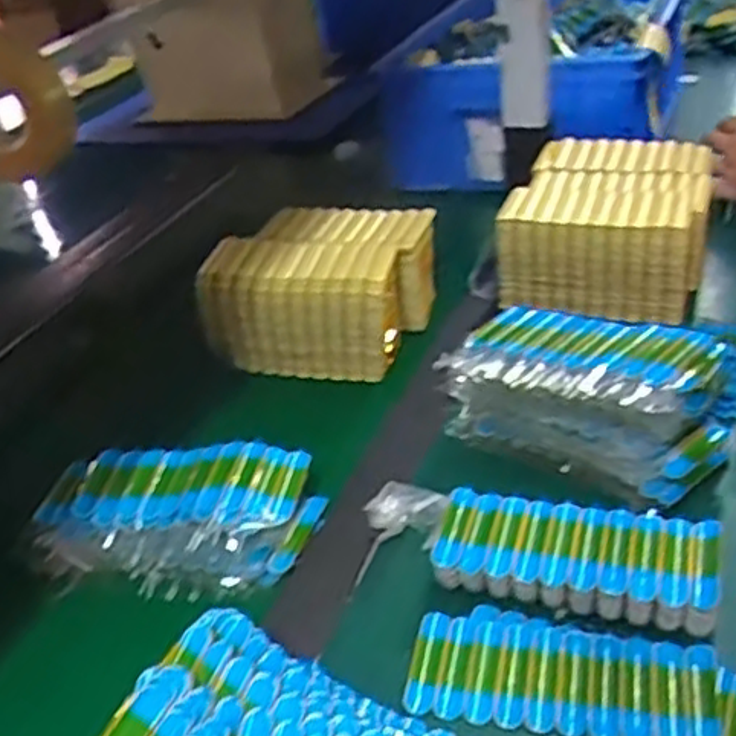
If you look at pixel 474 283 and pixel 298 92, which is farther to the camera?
pixel 298 92

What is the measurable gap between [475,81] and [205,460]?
1.790 feet

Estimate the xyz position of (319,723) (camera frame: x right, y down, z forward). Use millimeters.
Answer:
(-20, 147, 358)

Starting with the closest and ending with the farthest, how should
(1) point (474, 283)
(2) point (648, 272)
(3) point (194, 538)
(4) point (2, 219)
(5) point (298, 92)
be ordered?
(3) point (194, 538), (2) point (648, 272), (1) point (474, 283), (5) point (298, 92), (4) point (2, 219)

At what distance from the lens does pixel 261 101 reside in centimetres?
138.6

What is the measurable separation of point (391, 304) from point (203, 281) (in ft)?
0.520

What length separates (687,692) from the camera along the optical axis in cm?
43.6

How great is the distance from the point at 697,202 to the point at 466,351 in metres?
0.312

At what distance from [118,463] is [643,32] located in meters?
0.788

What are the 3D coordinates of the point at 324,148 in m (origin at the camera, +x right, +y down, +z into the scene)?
(-0.071, -0.360, 1.457)

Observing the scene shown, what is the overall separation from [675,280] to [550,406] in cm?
20.9

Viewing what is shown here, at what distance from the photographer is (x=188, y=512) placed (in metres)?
0.555

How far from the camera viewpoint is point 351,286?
2.287 feet

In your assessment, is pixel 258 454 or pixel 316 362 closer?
pixel 258 454

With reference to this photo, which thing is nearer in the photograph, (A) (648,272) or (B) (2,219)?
(A) (648,272)

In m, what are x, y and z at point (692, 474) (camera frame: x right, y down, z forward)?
(0.203, 0.067, 0.546)

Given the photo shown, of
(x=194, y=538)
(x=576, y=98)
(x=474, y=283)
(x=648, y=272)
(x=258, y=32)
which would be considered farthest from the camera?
(x=258, y=32)

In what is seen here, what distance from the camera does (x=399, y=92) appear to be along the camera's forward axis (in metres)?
1.024

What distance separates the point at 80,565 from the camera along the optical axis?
1.830 ft

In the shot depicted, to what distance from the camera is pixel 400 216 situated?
81.7 centimetres

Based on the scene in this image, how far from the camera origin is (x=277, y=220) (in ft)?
2.842

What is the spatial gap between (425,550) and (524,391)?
0.414 ft

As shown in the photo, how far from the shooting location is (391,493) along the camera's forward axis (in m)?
0.552
